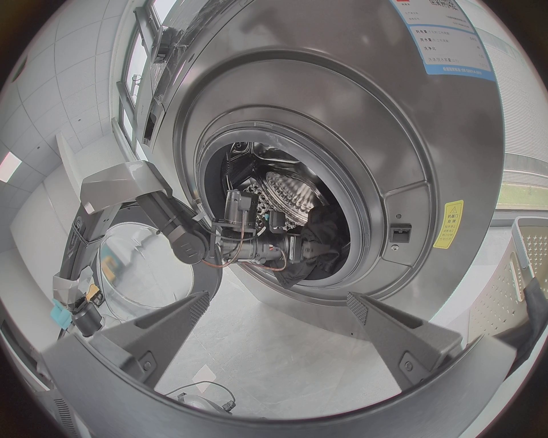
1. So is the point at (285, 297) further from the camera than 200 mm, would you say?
yes
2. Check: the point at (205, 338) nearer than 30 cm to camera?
no
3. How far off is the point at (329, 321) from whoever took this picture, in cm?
36.2 cm
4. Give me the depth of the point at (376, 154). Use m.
0.100 m
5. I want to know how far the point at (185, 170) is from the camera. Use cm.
27.5 cm
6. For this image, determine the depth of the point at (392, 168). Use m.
0.099 m
